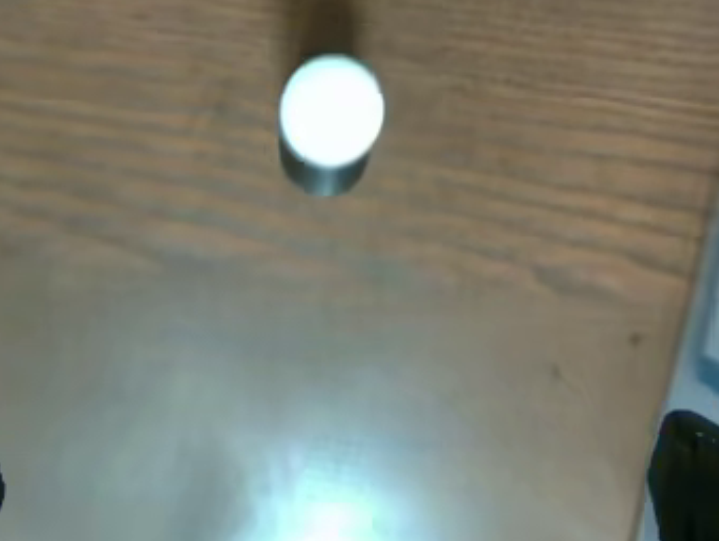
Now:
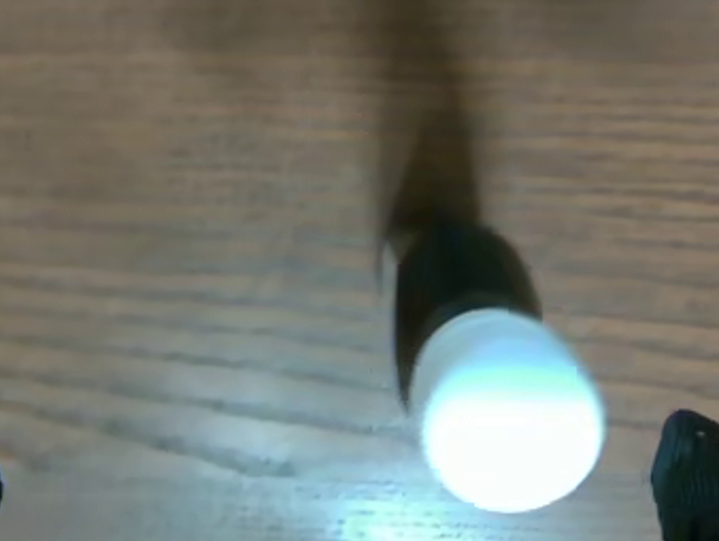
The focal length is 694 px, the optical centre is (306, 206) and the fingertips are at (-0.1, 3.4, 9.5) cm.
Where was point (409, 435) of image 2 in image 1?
[297, 243]
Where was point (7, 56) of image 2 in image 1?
out of view
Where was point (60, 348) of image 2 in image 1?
[37, 159]
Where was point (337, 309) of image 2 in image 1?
[249, 144]
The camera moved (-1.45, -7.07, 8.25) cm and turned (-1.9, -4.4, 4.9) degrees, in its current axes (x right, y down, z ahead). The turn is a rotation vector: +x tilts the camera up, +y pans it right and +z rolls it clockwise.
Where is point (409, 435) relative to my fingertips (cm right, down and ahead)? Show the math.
Match in image 1: (297, 243)
Lens distortion: small
Corrected for the turn = (297, 243) rotated by (1.9, 4.4, -4.9) degrees = (352, 218)
Shift in y = 218 - 435 = -217 px
Pixels from centre = 218 - 206 = 12 px
Depth = (focal length * move down - pixels from centre * move ahead) / shift = (694 * (-7.07) - 12 * 8.25) / (-217) = (-4906.58 - 99) / (-217) = -5005.58 / (-217) = 23.1 cm
Right of the camera = (x - centre x) * depth / focal length = (409 - 306) * 23.1 / 694 = 3.4 cm
Down from the camera = (y - centre y) * depth / focal length = (435 - 206) * 23.1 / 694 = 7.6 cm
From the fingertips = (right, down, depth) - fingertips = (3.4, 7.6, 23.1) - (-0.1, 3.4, 9.5) = (3.5, 4.2, 13.6) cm
Would closing now pinch that exact spot? no
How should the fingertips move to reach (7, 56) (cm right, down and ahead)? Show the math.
Match in image 1: out of view, so can't triangulate
Depth ≈ 22.9 cm
Right of the camera = (x - centre x) * depth / focal length = (7 - 306) * 22.9 / 694 = -9.9 cm
Down from the camera = (y - centre y) * depth / focal length = (56 - 206) * 22.9 / 694 = -4.9 cm
From the fingertips = (right, down, depth) - fingertips = (-9.9, -4.9, 22.9) - (-0.1, 3.4, 9.5) = (-9.8, -8.3, 13.4) cm
Would closing now pinch that exact spot? no
